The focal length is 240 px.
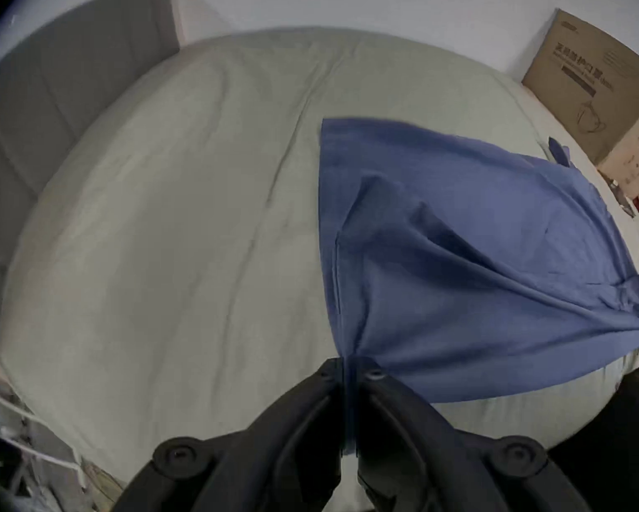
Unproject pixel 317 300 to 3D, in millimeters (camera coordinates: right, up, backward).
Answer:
(-1, -32, -169)

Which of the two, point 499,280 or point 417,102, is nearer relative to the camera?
point 499,280

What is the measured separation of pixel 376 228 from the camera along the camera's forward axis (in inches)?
7.57

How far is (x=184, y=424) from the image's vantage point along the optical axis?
11.9 cm

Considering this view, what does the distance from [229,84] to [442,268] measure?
0.418 meters

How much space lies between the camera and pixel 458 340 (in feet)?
0.559

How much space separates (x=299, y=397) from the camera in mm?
74

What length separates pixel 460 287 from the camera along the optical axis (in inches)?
7.26

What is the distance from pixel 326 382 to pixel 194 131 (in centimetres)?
31.4

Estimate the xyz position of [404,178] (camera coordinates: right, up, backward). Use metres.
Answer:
(0.087, 0.081, -0.226)

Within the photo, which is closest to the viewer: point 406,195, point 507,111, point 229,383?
point 229,383

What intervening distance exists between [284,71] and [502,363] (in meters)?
0.521

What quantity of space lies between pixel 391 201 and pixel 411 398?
6.71 inches

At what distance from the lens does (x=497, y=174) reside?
9.17 inches

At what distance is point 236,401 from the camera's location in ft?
0.428

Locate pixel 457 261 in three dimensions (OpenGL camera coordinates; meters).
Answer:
(0.120, -0.004, -0.183)

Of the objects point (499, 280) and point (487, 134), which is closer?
point (499, 280)

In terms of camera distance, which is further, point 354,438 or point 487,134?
point 487,134

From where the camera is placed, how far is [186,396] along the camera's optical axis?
129mm

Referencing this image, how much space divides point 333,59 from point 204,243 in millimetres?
454

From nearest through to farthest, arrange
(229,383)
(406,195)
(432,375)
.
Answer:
(229,383) < (432,375) < (406,195)

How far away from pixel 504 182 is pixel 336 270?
24.7 centimetres

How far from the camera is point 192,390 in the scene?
131 millimetres
